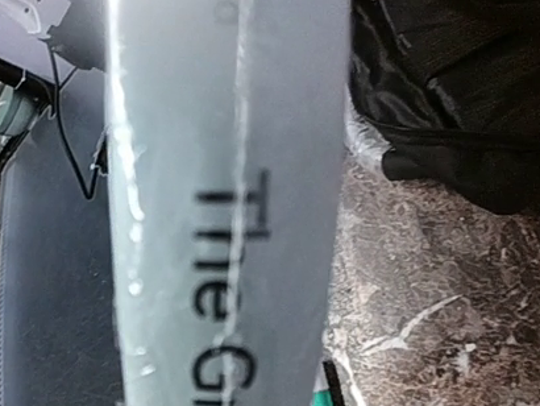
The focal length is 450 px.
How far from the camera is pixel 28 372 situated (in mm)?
533

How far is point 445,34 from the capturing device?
0.886ft

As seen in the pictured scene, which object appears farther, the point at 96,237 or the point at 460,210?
the point at 96,237

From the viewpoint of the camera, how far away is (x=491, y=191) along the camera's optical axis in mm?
218

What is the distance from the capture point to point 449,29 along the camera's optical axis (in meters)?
0.269

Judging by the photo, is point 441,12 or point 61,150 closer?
point 441,12

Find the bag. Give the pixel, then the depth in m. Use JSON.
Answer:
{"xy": [494, 49], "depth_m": 0.240}

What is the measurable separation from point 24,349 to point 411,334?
552 millimetres

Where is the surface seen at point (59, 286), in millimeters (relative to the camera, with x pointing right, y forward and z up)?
(-274, 538, -107)

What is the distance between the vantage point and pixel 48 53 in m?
0.739

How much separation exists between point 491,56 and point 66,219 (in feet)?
1.796

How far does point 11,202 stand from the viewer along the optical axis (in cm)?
77.6

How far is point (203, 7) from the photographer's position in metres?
0.040

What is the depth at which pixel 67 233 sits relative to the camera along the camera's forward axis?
1.855 ft

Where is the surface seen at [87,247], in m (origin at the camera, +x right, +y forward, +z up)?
(-0.223, 0.519, -0.052)

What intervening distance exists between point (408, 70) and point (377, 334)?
0.561 feet

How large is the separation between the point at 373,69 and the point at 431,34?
49 mm

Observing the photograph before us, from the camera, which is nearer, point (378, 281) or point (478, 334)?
point (478, 334)
